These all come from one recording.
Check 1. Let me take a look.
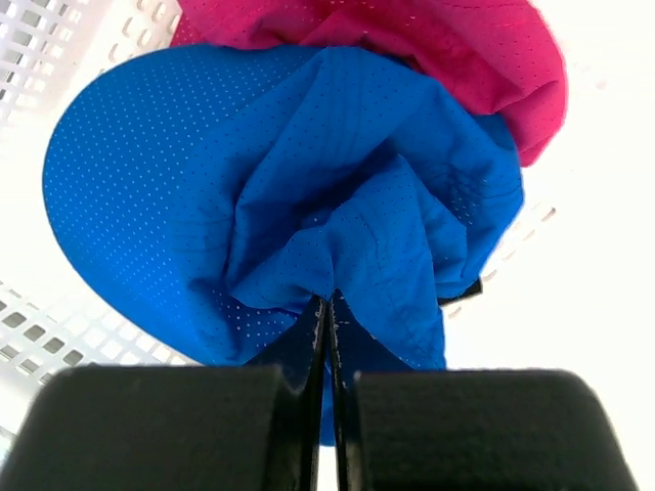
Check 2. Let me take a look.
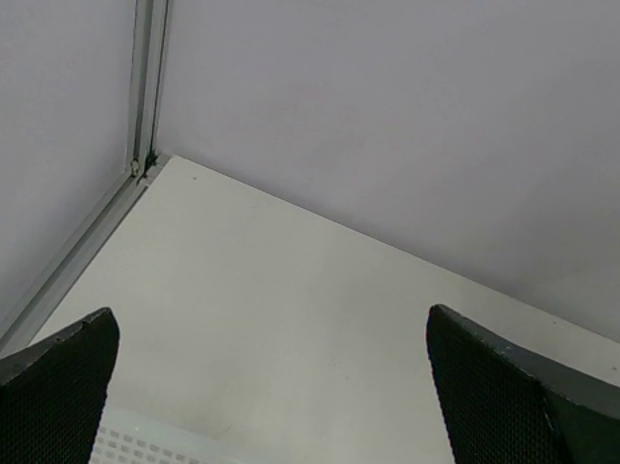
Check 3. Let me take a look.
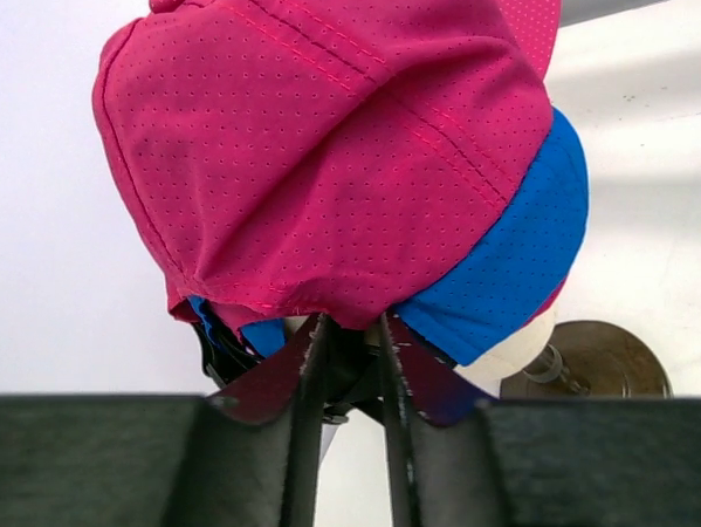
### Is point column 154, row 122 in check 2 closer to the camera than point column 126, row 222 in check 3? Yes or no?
No

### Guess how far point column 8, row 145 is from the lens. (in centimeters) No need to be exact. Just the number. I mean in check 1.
22

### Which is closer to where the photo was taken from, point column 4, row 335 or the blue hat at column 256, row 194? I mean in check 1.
blue hat at column 256, row 194

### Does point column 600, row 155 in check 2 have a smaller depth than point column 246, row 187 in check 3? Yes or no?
No

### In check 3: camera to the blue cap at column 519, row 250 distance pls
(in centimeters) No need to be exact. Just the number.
15

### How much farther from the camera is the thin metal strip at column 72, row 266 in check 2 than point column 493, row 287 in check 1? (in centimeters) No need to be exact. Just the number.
34

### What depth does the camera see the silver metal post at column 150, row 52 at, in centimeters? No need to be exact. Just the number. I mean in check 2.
61

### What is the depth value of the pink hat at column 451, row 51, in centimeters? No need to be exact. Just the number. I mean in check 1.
15

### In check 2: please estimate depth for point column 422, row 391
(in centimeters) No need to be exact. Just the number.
59

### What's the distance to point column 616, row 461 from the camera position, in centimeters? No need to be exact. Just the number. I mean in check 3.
3

